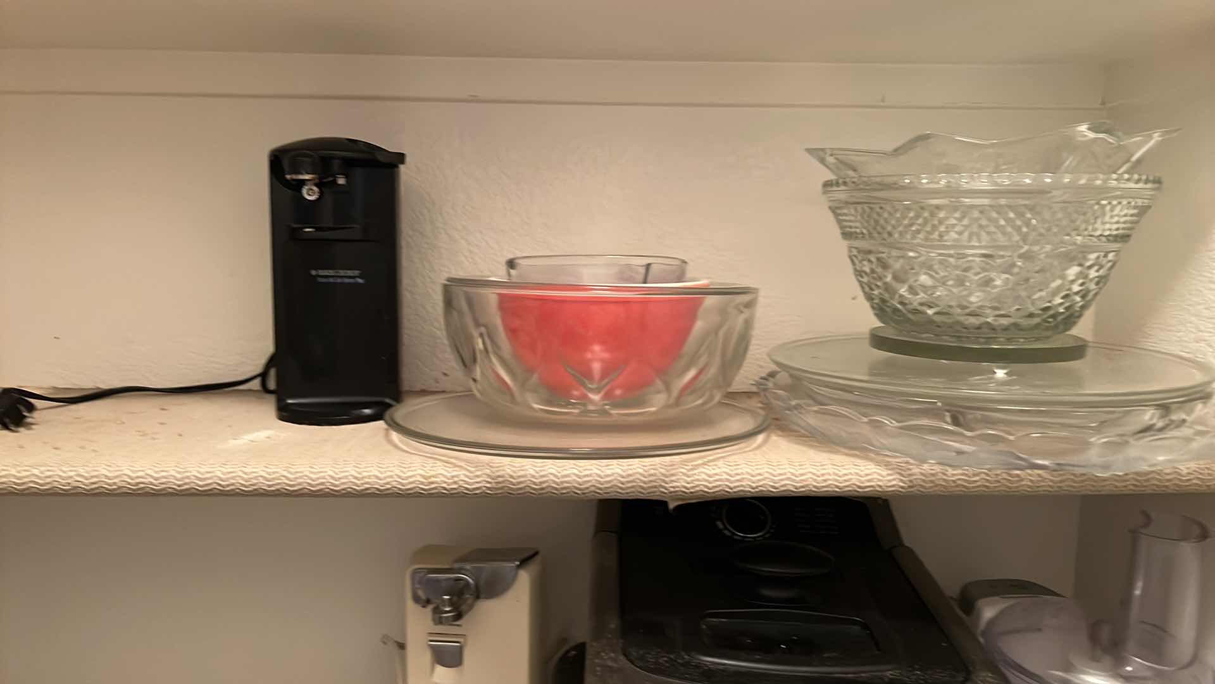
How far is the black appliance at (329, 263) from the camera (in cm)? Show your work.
Endpoints: (336, 137), (336, 424)
True size: about 23.4 cm
Size in pixels = 424 - 137 = 287 px
Focal length: about 790 px
Distance = focal length * true size / size in pixels = 790 * 23.4 / 287 = 64.4 cm
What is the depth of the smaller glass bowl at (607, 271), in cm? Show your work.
Endpoints: (505, 269), (687, 269)
True size: about 16.3 cm
Size in pixels = 687 - 505 = 182 px
Distance = focal length * true size / size in pixels = 790 * 16.3 / 182 = 70.8 cm
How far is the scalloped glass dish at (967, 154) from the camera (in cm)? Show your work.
Endpoints: (805, 150), (1159, 143)
True size: about 29.1 cm
Size in pixels = sqrt((1159 - 805)^2 + (150 - 143)^2) = 354 px
Distance = focal length * true size / size in pixels = 790 * 29.1 / 354 = 64.9 cm
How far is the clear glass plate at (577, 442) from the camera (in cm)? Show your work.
Endpoints: (386, 420), (765, 430)
True size: about 28.4 cm
Size in pixels = sqrt((765 - 386)^2 + (430 - 420)^2) = 379 px
Distance = focal length * true size / size in pixels = 790 * 28.4 / 379 = 59.2 cm
